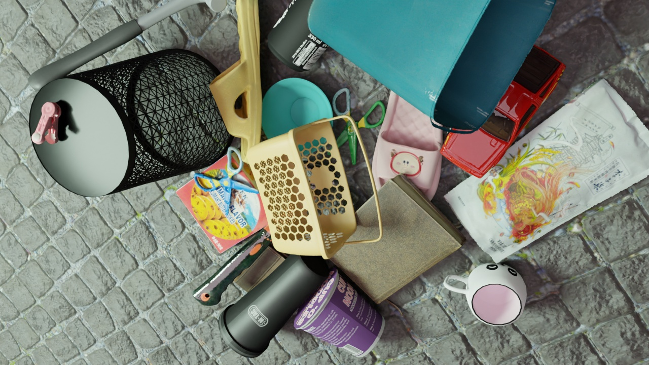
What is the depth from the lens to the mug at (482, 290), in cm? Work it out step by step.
Edge pixels: (443, 284), (525, 284)
True span parallel to the image plane ≈ 12.9 cm
Span in the image = 525 − 443 = 82 px
Focal length ≈ 470 px
Distance from the camera = focal length × true span / span in the image = 470 × 12.9 / 82 = 73.9 cm
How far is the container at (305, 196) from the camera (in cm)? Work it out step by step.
Edge pixels: (295, 127), (336, 253)
True span parallel to the image plane ≈ 19.1 cm
Span in the image = √((336 − 295)² + (253 − 127)²) = 133 px
Distance from the camera = focal length × true span / span in the image = 470 × 19.1 / 133 = 67.5 cm
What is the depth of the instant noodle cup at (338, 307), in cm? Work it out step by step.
Edge pixels: (312, 296), (375, 345)
True span parallel to the image plane ≈ 13.9 cm
Span in the image = √((375 − 312)² + (345 − 296)²) = 80 px
Distance from the camera = focal length × true span / span in the image = 470 × 13.9 / 80 = 81.7 cm
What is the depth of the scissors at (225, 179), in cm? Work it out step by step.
Edge pixels: (196, 186), (240, 152)
True span parallel to the image plane ≈ 9.5 cm
Span in the image = √((240 − 196)² + (186 − 152)²) = 56 px
Distance from the camera = focal length × true span / span in the image = 470 × 9.5 / 56 = 79.7 cm
